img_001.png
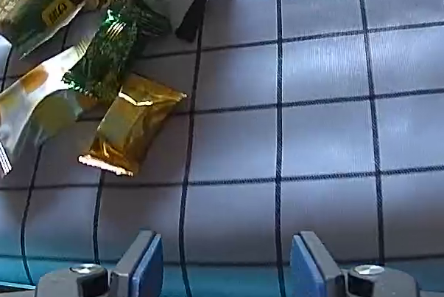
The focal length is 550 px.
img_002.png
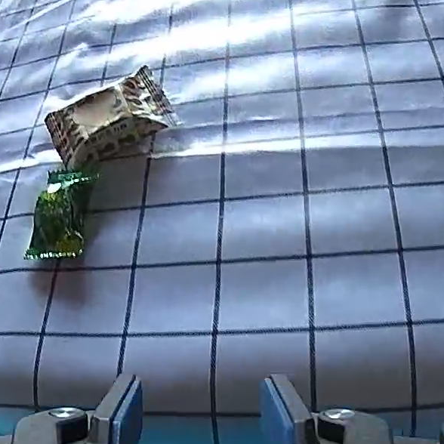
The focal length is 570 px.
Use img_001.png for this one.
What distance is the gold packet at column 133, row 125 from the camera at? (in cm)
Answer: That's 24.3 cm.
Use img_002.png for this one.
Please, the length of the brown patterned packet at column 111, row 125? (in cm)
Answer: Maybe 6.9 cm.
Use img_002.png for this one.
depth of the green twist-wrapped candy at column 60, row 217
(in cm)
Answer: Estimated at 27.6 cm.
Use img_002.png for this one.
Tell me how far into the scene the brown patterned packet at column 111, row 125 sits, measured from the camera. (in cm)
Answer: About 29.9 cm from the camera.
